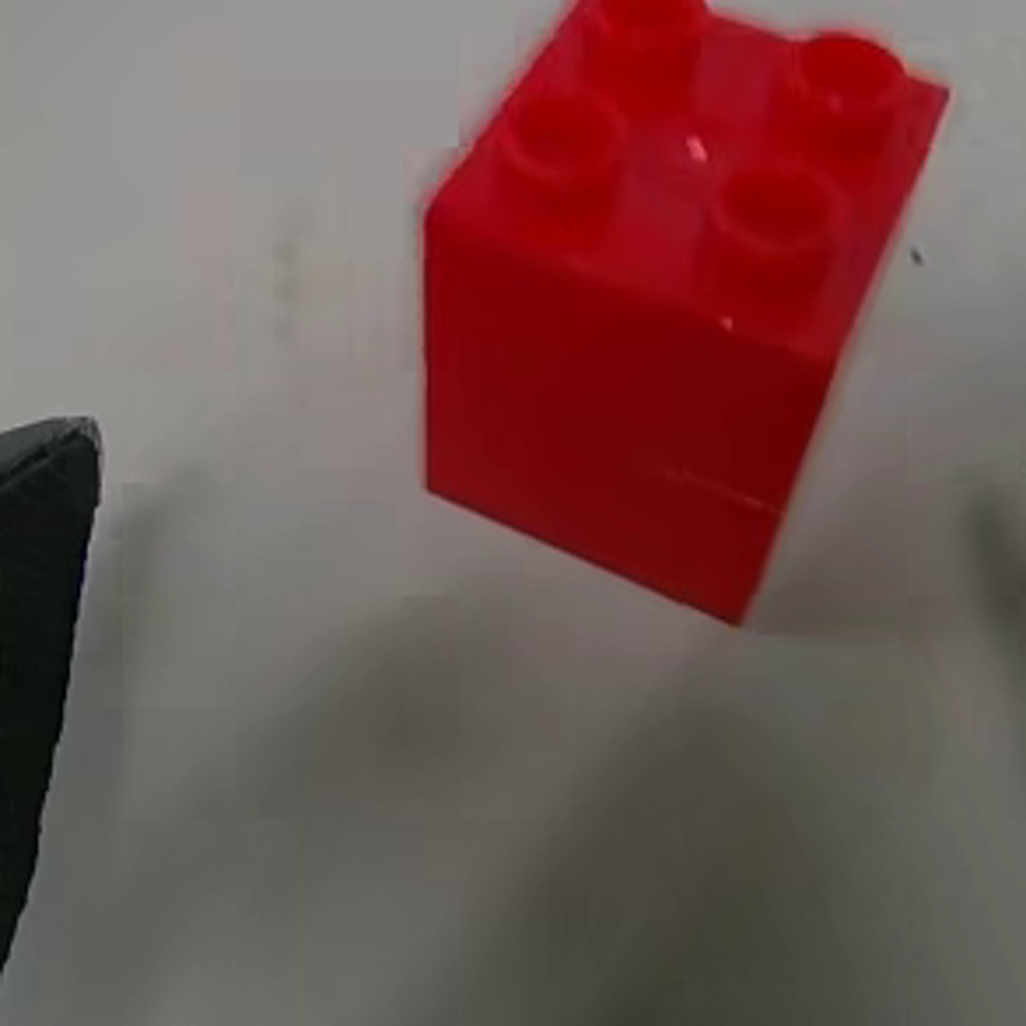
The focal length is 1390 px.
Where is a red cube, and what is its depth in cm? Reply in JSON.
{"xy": [688, 281], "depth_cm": 9.1}
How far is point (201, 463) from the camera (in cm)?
12.3
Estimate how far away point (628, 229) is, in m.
0.095
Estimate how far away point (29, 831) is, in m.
0.081
